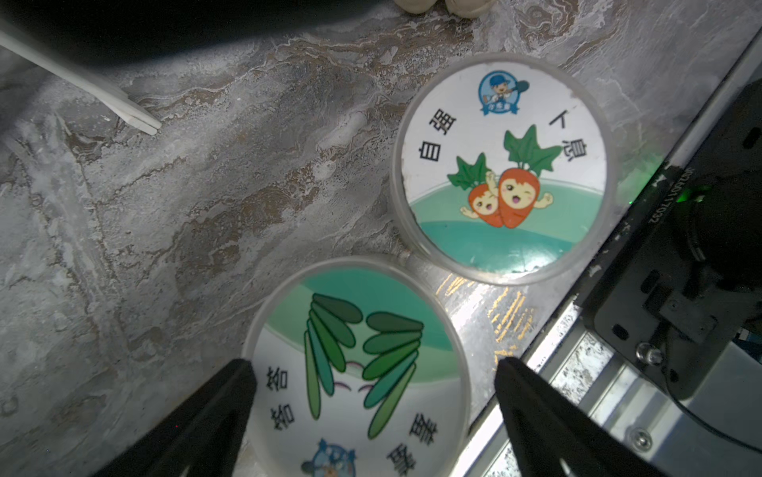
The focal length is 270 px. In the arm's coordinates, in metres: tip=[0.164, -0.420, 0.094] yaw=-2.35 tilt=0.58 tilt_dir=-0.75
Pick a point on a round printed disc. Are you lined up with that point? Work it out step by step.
Round printed disc: pixel (353, 350)
Where the gripper would land: (375, 374)
Error right in the image ~ -0.006 m
Error up in the image ~ 0.011 m
Image right, in the arm's axes = (cos(yaw), sin(yaw)) = (cos(-2.35), sin(-2.35)) = (-0.703, -0.711)
Image up, in the arm's axes = (-sin(yaw), cos(yaw)) = (0.711, -0.703)
Move = error right * image right + error up * image up = -0.006 * (-0.703, -0.711) + 0.011 * (0.711, -0.703) = (0.012, -0.003) m
New position = tip + move = (0.164, -0.420) + (0.012, -0.003) = (0.176, -0.423) m
Distance to move = sqrt(0.012**2 + (-0.003)**2) = 0.012 m
Lined up (within 0.02 m)? 0.012 < 0.02, so yes
